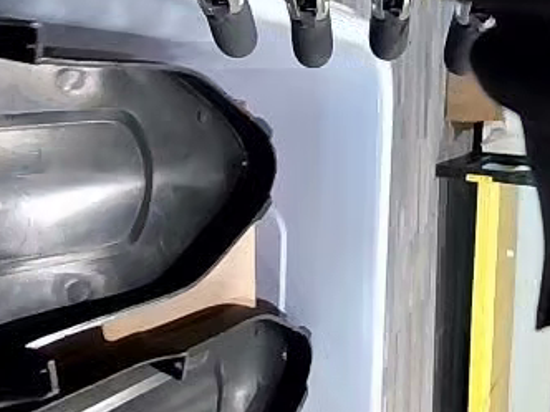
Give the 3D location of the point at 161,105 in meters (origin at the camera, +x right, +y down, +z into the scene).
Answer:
(-0.065, -0.059, 0.311)

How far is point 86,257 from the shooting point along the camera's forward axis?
0.295 metres

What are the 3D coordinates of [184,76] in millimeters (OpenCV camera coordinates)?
(-53, -77, 312)

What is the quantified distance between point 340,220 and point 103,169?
0.171m

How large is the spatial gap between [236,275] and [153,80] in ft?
0.475

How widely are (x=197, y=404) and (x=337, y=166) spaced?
0.610 ft

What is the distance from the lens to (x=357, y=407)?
1.323 ft

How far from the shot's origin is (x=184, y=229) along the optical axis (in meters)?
0.331

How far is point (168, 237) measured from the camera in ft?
1.066

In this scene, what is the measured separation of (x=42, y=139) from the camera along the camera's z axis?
0.892 feet

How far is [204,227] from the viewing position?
1.110 feet

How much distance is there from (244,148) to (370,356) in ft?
0.595

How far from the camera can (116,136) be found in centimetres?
29.7

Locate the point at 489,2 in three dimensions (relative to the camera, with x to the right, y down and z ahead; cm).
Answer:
(2.6, -2.5, 5.9)

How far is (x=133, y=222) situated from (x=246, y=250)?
0.091 metres

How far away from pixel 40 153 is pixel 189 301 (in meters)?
0.129

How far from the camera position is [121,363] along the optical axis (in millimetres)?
299

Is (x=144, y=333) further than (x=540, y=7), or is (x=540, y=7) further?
(x=144, y=333)

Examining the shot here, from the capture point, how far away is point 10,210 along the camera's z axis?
26.6 cm
